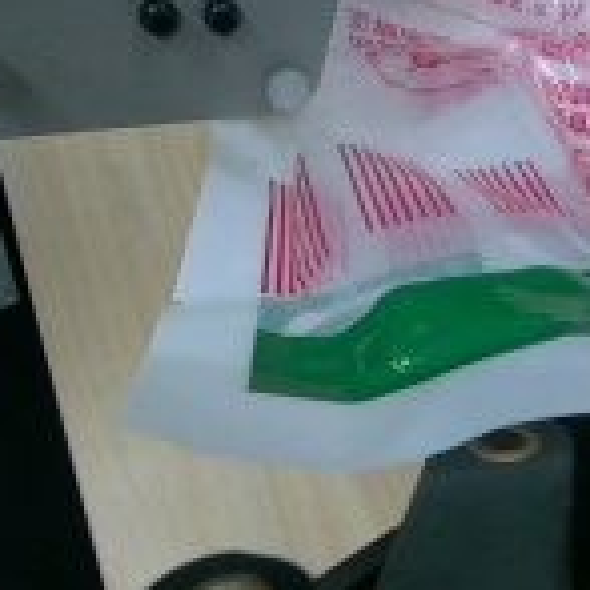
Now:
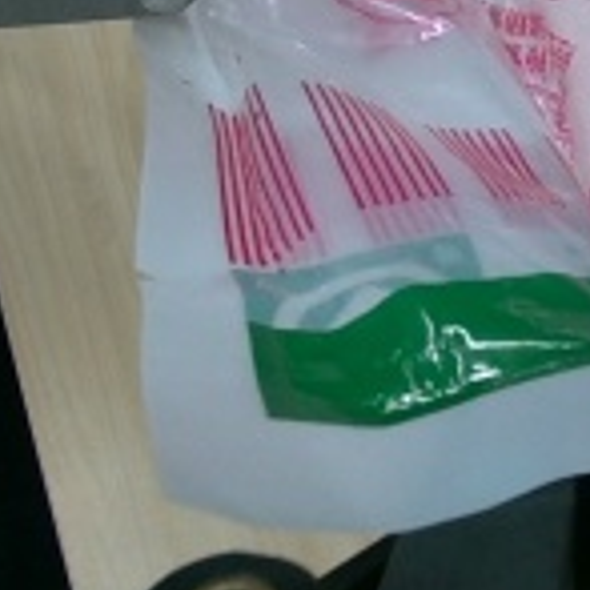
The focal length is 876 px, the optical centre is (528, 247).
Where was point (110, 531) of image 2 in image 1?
[141, 529]
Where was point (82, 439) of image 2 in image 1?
[113, 437]
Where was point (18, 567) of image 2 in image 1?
[47, 561]
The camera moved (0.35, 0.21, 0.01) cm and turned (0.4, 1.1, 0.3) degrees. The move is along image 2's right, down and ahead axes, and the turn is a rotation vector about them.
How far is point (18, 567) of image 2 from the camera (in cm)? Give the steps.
In image 1: (47, 561)
Lens distortion: small
With the camera's turn undone = (47, 561) rotated by (-0.4, -1.1, -0.3) degrees = (25, 574)
Parallax in x = 25 - 18 = 7 px, too small to triangulate
Depth by eye ≈ 32.5 cm
